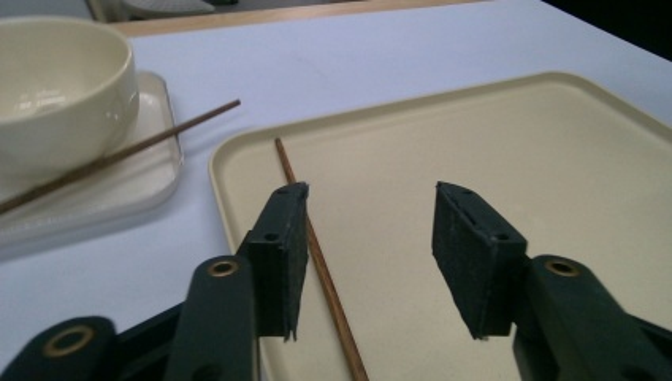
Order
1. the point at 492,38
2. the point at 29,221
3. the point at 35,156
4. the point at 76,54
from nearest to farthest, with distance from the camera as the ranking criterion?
the point at 35,156
the point at 29,221
the point at 76,54
the point at 492,38

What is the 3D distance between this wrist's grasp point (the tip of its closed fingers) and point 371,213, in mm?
110

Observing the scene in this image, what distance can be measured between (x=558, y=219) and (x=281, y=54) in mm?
294

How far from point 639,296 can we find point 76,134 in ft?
1.07

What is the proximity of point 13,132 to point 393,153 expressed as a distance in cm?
22.2

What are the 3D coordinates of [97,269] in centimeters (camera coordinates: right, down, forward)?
(-12.9, 4.2, 18.4)

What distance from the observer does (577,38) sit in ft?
1.50

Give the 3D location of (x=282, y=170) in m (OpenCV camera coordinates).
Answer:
(-0.038, -0.014, 0.242)

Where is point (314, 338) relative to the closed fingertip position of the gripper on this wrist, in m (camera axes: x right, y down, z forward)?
(-0.020, 0.064, 0.053)

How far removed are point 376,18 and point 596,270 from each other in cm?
38.0

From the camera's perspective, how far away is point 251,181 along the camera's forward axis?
23.2 centimetres

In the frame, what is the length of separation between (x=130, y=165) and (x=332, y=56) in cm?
22.9

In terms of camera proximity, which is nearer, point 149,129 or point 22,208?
point 22,208

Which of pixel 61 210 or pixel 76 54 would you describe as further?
pixel 76 54

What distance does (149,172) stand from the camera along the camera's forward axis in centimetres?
23.2

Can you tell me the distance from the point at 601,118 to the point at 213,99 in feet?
1.18

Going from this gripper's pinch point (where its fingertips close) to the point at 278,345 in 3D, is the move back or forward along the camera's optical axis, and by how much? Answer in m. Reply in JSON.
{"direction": "forward", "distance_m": 0.049}

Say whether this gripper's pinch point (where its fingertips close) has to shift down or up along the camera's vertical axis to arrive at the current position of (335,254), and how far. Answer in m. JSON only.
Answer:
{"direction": "down", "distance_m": 0.030}

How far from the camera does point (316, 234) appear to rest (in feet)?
0.68

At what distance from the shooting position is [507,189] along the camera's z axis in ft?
0.81

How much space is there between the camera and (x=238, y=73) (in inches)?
12.95

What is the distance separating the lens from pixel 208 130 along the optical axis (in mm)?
269

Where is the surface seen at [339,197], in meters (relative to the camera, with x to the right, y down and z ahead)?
(0.002, 0.005, 0.229)

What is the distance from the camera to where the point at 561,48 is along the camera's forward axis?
1.412 ft

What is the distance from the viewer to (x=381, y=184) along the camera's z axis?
0.24m

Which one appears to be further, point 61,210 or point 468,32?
point 468,32

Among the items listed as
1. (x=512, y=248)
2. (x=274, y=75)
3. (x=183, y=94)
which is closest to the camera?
(x=512, y=248)
